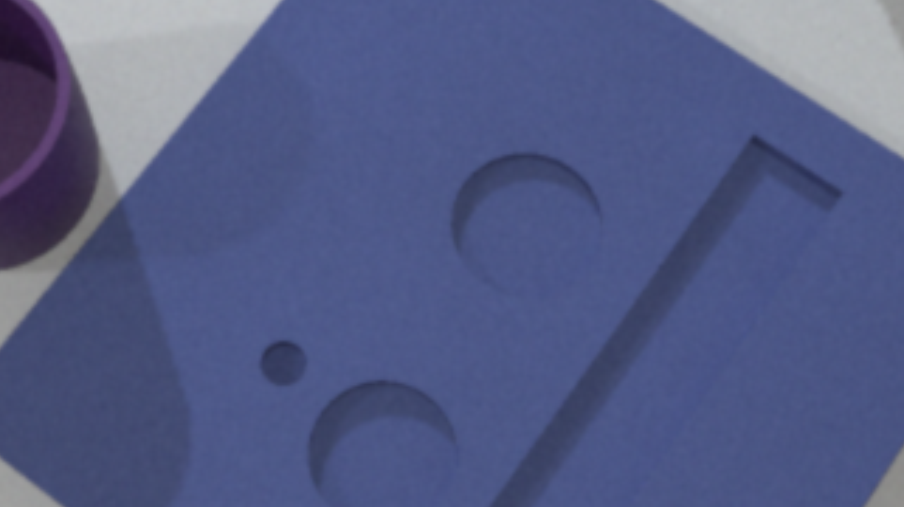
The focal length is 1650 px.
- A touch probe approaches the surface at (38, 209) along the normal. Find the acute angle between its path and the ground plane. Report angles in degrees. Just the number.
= 1
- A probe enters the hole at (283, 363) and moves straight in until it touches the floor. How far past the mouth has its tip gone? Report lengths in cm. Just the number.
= 0.5
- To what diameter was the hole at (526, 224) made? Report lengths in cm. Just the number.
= 3.3
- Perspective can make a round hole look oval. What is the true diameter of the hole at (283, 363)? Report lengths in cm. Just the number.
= 1.0
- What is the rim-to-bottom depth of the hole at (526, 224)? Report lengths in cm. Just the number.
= 0.3
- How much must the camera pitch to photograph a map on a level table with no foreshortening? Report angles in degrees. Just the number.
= 16
